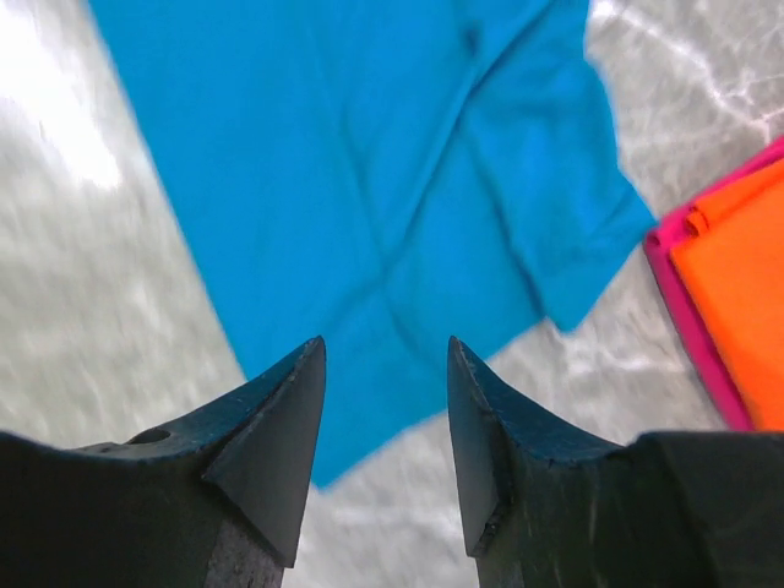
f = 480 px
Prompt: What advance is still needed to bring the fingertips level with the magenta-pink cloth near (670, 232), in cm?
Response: 13.5 cm ahead.

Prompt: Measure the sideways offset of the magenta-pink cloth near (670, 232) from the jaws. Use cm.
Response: Maybe 16.8 cm right.

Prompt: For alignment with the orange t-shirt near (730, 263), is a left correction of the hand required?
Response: no

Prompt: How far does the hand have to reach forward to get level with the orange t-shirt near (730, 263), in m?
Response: 0.109 m along the approach axis.

